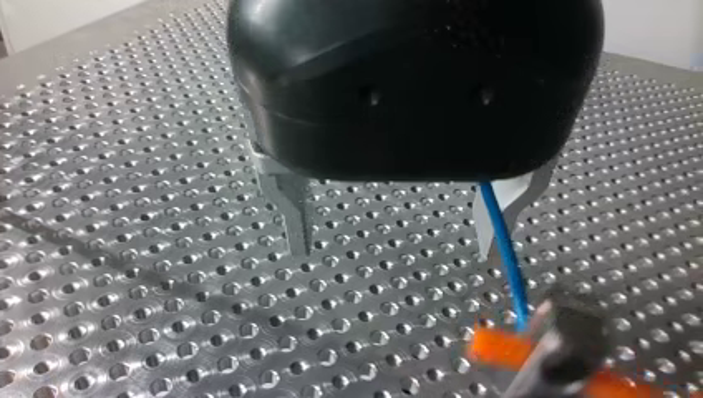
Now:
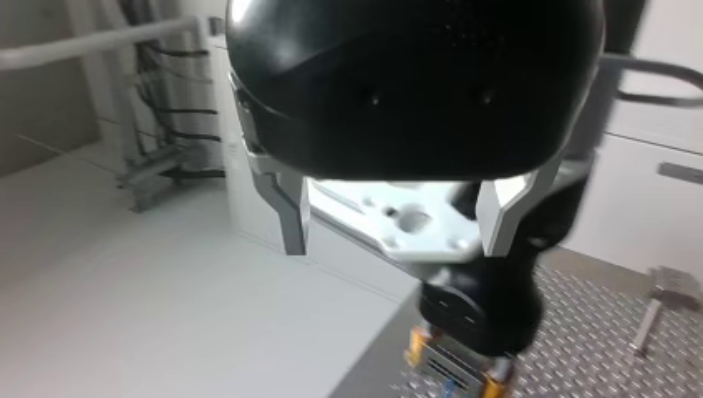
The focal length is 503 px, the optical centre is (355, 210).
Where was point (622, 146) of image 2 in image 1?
out of view
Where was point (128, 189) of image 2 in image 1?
out of view
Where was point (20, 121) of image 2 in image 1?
out of view
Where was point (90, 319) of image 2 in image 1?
out of view
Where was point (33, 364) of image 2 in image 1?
out of view
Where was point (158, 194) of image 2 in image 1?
out of view
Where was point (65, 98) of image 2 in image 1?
out of view
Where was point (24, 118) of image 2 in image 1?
out of view
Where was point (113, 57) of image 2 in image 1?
out of view
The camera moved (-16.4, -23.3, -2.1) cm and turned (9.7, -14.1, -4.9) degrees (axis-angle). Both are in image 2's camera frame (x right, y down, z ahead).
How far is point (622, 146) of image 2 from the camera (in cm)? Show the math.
Match in image 1: out of view, so can't triangulate
Estimated depth ≈ 107.0 cm
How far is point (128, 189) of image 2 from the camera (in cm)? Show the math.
Match in image 1: out of view, so can't triangulate
Estimated depth ≈ 199.1 cm
